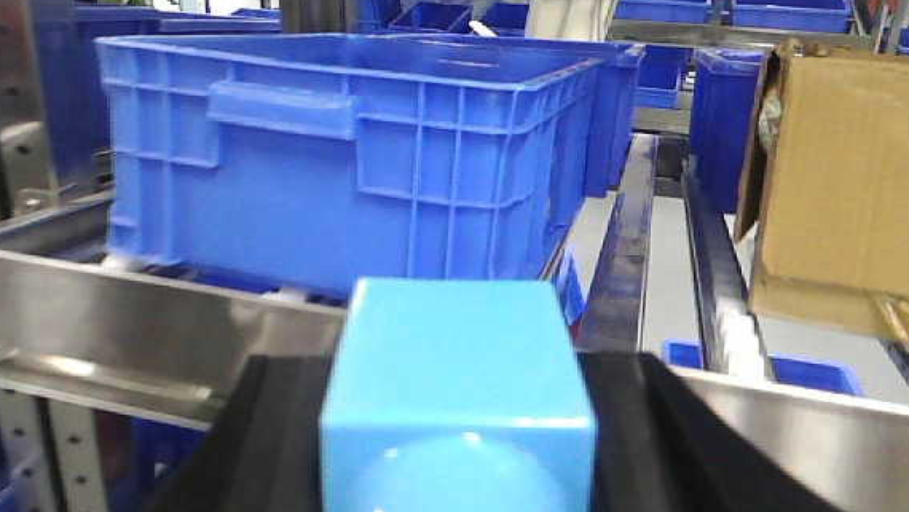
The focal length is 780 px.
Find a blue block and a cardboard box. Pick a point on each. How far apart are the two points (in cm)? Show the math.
Blue block: at (460, 423), depth ≈ 8.5 cm
Cardboard box: at (850, 198), depth ≈ 52.7 cm
Difference in the image plane ≈ 27.0 cm
Depth difference = 52.7 − 8.5 = 44.2 cm
Total distance = √(difference in the image plane² + depth difference²) = √(27.0² + 44.2²) = 51.8 cm
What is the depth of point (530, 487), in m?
0.08
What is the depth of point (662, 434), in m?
0.09
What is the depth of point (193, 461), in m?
0.09
